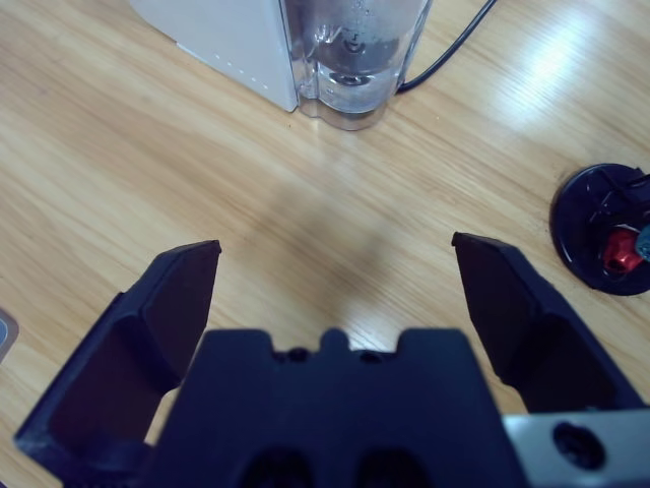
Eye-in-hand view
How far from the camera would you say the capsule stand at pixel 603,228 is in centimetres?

23.4 centimeters

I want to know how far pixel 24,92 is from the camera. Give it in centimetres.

26.2 centimeters

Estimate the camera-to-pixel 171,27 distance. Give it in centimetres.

24.6 centimeters

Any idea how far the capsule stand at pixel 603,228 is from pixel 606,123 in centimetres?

10.7 centimeters

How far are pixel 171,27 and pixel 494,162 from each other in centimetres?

29.3 centimeters

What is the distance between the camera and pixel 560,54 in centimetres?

27.2 centimeters

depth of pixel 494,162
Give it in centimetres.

25.8 centimeters

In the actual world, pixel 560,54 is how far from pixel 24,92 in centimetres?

49.4 centimeters

